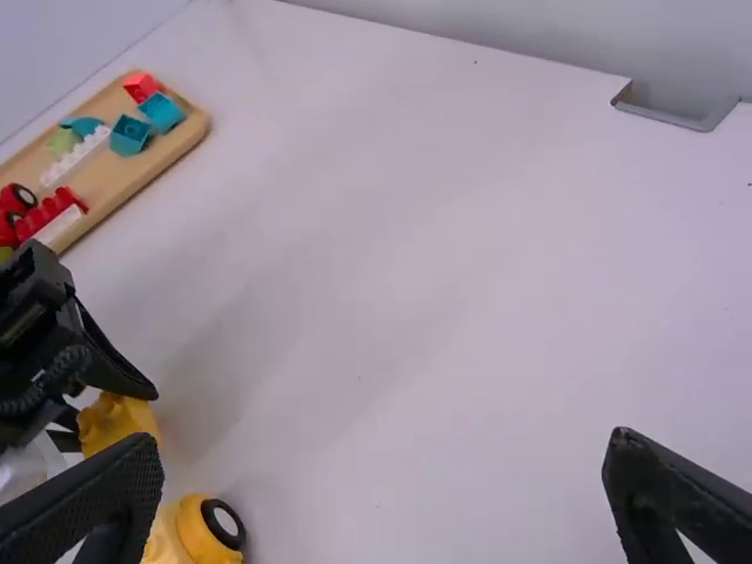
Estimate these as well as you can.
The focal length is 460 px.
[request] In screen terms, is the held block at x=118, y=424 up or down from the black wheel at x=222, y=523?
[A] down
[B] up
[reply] [B] up
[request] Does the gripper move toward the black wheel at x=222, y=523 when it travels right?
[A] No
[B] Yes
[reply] [A] No
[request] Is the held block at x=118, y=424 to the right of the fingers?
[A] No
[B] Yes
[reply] [A] No
